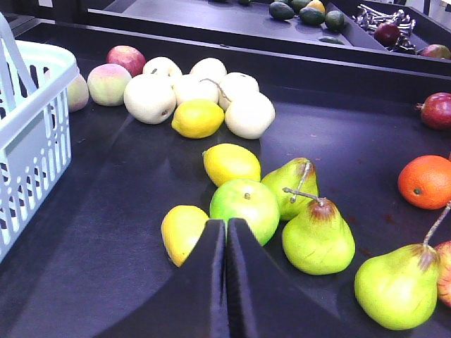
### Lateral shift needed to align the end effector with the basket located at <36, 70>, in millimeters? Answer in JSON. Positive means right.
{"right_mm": -229}

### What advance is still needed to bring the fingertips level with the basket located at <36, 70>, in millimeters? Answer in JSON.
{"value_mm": 349}

